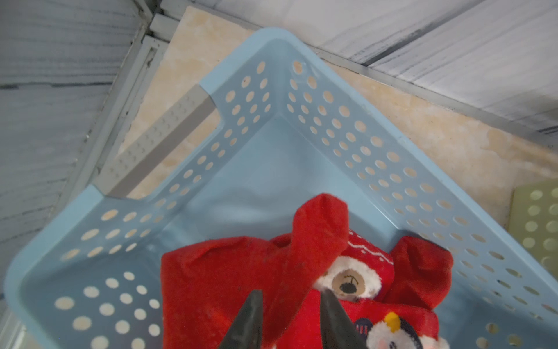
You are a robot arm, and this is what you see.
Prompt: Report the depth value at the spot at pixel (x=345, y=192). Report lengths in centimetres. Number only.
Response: 19.3

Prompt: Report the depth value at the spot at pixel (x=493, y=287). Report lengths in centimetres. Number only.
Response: 14.7

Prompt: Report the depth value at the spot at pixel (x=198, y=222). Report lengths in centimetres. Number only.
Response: 18.2

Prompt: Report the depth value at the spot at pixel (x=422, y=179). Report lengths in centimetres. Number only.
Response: 12.5

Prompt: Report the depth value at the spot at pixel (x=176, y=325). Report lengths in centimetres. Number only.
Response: 11.0

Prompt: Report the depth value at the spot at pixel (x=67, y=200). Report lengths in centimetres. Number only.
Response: 22.3

